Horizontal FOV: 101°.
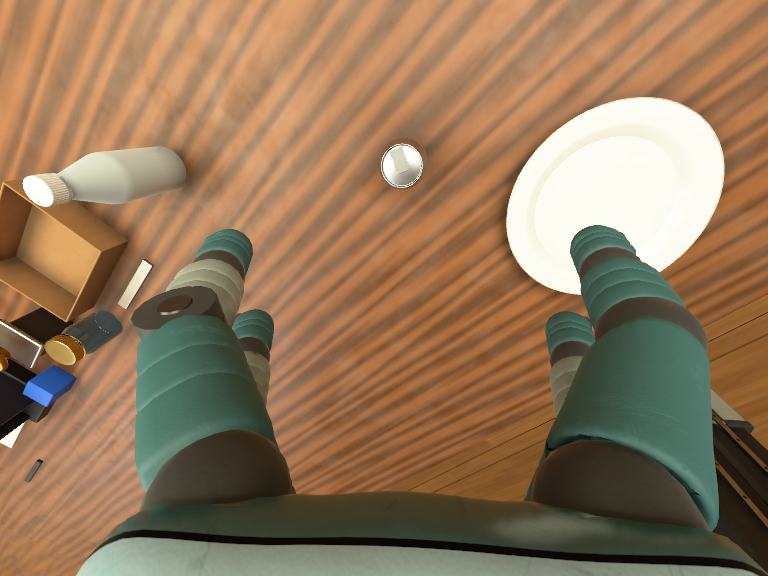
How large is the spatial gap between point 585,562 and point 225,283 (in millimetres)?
90

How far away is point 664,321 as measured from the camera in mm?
62

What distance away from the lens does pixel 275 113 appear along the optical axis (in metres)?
0.395

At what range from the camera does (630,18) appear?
0.320m

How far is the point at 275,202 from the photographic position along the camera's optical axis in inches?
17.61

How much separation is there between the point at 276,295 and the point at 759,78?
2.096 ft

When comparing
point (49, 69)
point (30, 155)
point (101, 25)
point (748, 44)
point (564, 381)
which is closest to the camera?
point (564, 381)

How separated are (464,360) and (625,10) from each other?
0.469m

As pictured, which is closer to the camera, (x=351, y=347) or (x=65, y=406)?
(x=351, y=347)

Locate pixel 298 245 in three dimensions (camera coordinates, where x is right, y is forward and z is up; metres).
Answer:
(-0.127, 0.474, 0.063)

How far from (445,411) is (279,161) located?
50.6 cm

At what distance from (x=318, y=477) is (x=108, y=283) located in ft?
1.919

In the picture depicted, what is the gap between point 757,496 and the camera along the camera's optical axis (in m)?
0.558

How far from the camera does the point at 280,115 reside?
39.5 cm

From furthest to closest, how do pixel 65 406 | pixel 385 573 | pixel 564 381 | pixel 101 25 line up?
pixel 65 406, pixel 101 25, pixel 564 381, pixel 385 573

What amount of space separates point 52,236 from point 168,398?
685mm

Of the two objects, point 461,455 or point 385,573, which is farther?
point 461,455

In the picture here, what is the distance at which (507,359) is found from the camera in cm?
52.8

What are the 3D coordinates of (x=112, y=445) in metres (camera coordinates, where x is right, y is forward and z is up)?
(-0.659, 0.772, -0.382)

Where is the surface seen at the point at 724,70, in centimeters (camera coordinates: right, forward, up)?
(35.3, 33.0, 22.6)

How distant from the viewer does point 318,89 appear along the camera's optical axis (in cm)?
37.8

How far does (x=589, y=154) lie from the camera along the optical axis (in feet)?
1.227

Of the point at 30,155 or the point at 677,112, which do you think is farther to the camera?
the point at 30,155
